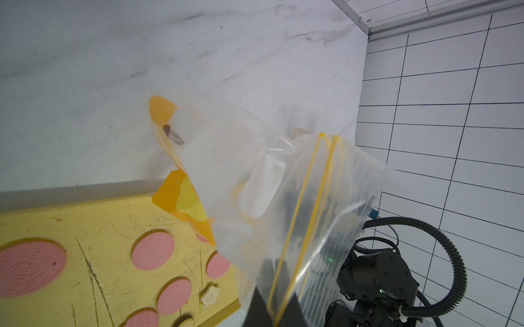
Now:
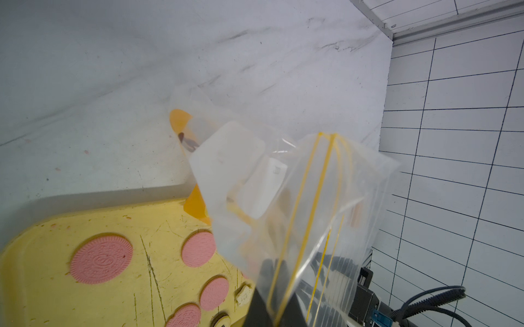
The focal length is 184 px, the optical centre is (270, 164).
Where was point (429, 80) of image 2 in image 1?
[402, 76]
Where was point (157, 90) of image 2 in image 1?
[90, 73]
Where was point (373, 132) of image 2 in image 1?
[349, 127]
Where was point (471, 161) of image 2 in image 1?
[438, 155]
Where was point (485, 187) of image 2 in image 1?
[449, 180]
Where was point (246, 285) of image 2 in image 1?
[211, 285]
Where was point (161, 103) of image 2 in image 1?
[96, 89]
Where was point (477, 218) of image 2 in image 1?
[443, 209]
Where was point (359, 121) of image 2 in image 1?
[333, 115]
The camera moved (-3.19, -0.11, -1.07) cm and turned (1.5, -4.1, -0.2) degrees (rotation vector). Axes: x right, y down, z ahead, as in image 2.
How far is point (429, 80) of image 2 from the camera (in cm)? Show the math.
Same point in image 1: (402, 76)
Lens distortion: small
With the camera's turn undone = (402, 76) rotated by (-1.5, 4.1, 0.2) degrees = (422, 78)
Disparity in x = 422 - 429 = -7 px, too small to triangulate
Depth by eye ≈ 55.4 cm
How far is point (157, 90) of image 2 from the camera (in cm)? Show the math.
Same point in image 1: (90, 73)
Lens distortion: small
With the camera's turn undone = (90, 73) rotated by (-1.5, 4.1, 0.2) degrees = (116, 84)
Disparity in x = 116 - 157 = -41 px
Pixels from centre = 116 - 270 = -154 px
Depth = (focal length · move right - pixels from centre · move ahead) / disparity = (184 · (-3.19) - (-154) · (-1.07)) / (-41) = (-586.96 - 164.78) / (-41) = -751.74 / (-41) = 18.3 cm
